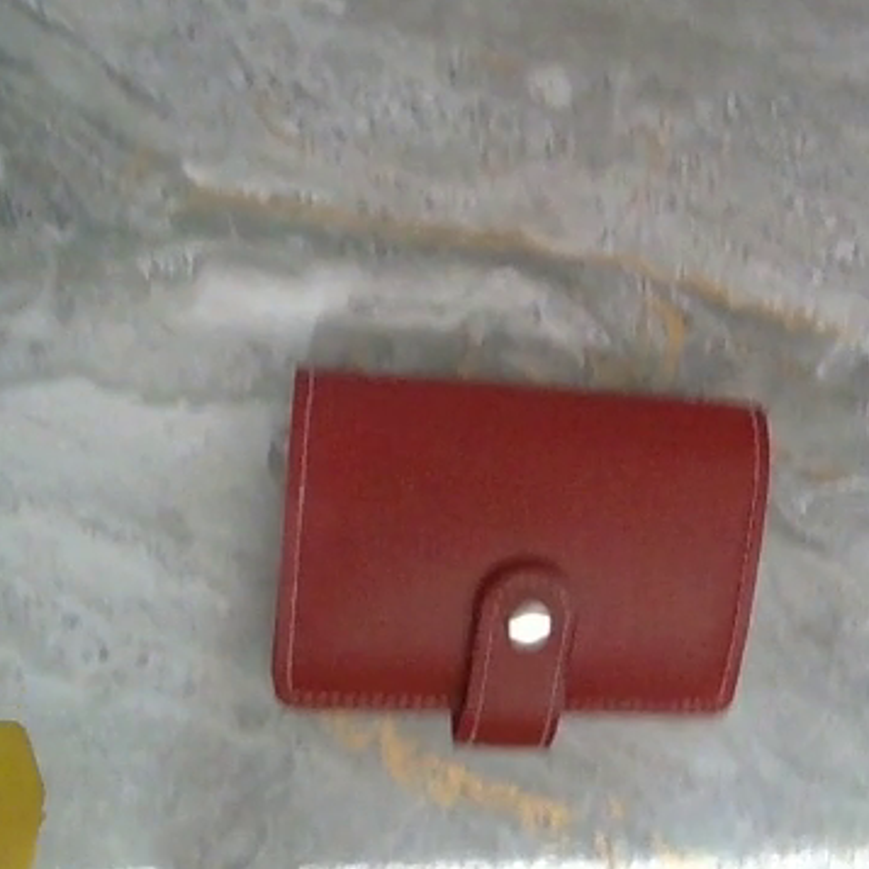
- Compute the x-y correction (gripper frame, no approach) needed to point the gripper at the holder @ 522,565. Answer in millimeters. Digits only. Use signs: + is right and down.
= [3, 45]
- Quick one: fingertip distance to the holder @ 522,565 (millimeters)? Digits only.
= 112
